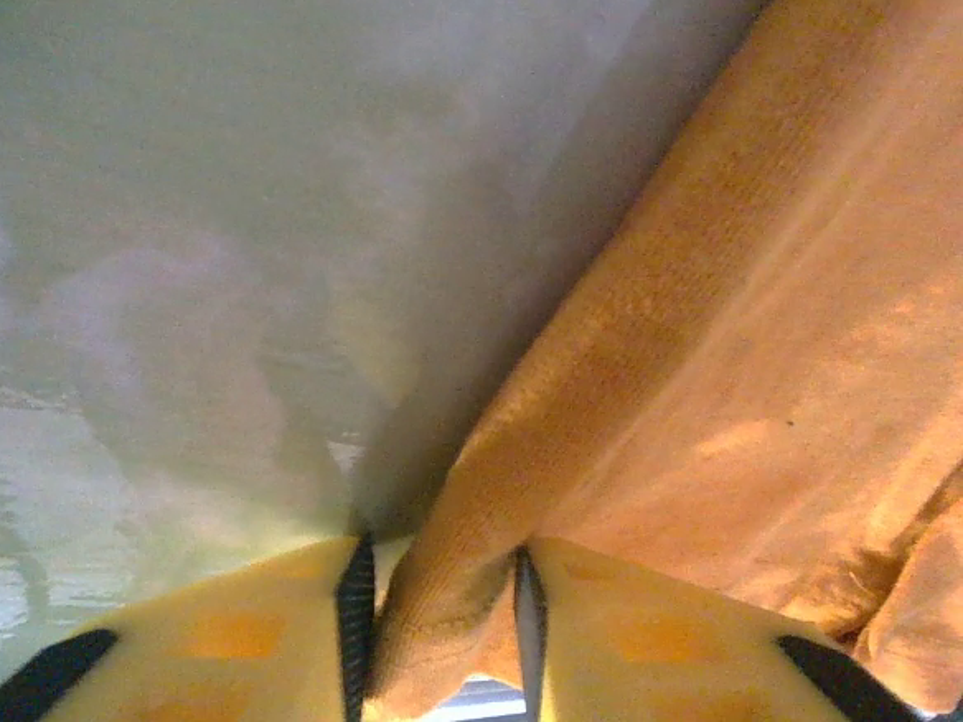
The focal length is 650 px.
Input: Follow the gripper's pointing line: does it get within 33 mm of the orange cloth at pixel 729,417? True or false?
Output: false
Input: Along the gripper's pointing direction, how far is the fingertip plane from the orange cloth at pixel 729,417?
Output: Around 5 mm to go.
